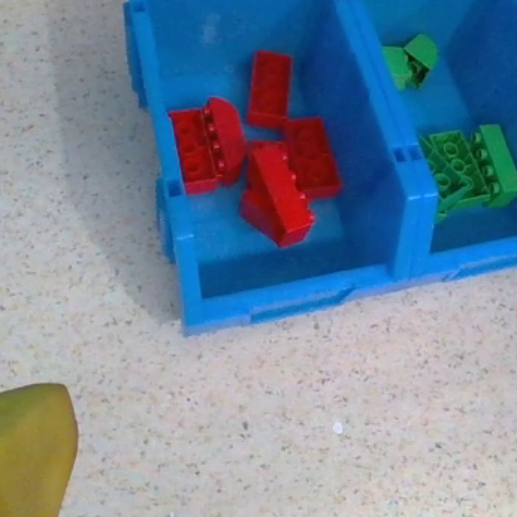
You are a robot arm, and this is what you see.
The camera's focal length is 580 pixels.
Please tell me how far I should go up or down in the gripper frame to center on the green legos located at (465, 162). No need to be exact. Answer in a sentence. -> The up/down move of the end effector in its own frame that lines it up with the green legos located at (465, 162) is 12 cm down.
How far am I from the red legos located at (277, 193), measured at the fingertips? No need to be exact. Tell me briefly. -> Around 30 cm to the red legos located at (277, 193).
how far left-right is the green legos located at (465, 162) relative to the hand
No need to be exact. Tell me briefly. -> Estimate: 13 cm right.
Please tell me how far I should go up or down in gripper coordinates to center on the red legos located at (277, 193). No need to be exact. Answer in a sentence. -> The up/down move of the end effector in its own frame that lines it up with the red legos located at (277, 193) is 10 cm down.
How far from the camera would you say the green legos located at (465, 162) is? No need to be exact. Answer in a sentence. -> It's roughly 49 cm from the lens.
